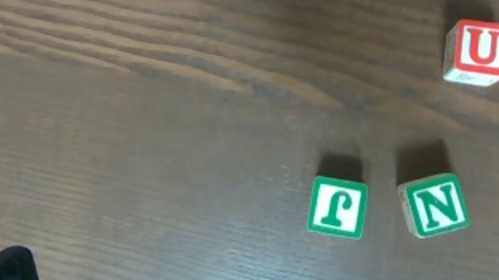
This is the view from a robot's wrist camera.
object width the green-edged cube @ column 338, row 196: 0.031 m
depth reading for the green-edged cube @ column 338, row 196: 0.288 m
